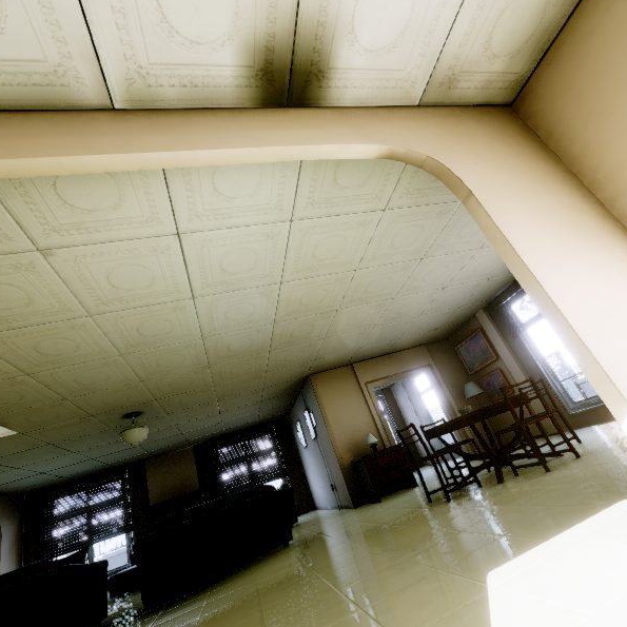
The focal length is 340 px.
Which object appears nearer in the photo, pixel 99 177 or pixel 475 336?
pixel 99 177

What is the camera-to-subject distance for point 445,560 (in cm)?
202

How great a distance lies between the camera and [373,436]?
265 inches

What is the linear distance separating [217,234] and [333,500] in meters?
6.99

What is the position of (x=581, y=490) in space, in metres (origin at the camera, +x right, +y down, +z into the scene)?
(1.93, 1.28, 2.42)

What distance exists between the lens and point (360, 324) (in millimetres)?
5959

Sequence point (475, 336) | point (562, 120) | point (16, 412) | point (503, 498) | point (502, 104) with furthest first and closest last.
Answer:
point (475, 336) > point (16, 412) > point (503, 498) > point (502, 104) > point (562, 120)

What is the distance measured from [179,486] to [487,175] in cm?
1039

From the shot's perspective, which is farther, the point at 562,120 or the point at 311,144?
the point at 562,120

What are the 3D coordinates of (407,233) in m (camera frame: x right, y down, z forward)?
(1.10, -0.93, 3.98)

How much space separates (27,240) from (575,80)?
397cm

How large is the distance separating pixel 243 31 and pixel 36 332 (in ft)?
10.8

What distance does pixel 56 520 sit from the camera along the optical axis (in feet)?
27.9

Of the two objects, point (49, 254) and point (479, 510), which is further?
point (479, 510)

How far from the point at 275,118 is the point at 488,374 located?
7.44 m

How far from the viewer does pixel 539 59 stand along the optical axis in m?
2.52

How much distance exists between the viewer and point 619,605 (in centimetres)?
108

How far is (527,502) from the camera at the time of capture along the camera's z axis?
2623 mm

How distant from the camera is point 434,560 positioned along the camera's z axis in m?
2.09

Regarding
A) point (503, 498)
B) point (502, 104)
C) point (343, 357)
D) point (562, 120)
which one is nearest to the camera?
point (562, 120)

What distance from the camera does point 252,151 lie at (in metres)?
1.96

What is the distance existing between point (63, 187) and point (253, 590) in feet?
11.8

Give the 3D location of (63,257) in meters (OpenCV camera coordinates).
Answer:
(-1.98, -0.44, 2.66)
